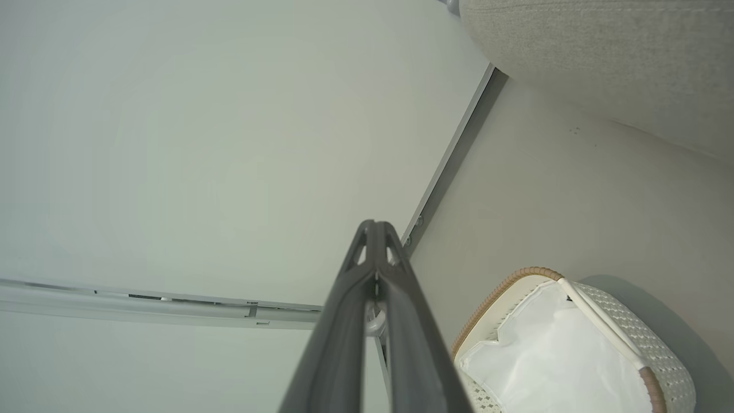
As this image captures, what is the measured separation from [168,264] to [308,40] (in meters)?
0.717

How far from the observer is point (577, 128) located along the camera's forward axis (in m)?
0.512

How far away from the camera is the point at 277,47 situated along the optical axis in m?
0.576

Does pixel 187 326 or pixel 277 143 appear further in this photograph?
pixel 187 326

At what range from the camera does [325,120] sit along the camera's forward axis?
67.0 centimetres

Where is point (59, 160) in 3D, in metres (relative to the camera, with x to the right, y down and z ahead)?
(-0.681, -0.101, 0.591)

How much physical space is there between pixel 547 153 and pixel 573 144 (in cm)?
5.2

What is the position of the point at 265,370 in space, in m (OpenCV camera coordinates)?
(-0.268, 0.435, 0.736)

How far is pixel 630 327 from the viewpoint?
308 millimetres

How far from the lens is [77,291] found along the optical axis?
782 millimetres

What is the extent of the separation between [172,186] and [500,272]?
794 mm

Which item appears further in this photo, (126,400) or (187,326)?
(187,326)

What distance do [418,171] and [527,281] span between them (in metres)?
0.439

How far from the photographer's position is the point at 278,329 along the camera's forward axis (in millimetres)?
845

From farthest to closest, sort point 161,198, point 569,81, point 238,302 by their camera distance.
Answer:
1. point 238,302
2. point 161,198
3. point 569,81

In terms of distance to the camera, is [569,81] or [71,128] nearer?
[569,81]

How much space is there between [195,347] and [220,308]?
0.514ft

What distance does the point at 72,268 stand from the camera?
0.746 meters

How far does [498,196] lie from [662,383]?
46.1cm

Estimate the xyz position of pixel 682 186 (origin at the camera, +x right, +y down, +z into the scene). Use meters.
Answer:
(0.421, -0.026, 0.356)

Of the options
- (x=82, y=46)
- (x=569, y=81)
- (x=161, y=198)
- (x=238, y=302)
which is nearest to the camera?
(x=569, y=81)

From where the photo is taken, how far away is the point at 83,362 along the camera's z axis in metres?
0.605

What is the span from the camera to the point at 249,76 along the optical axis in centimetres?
59.3
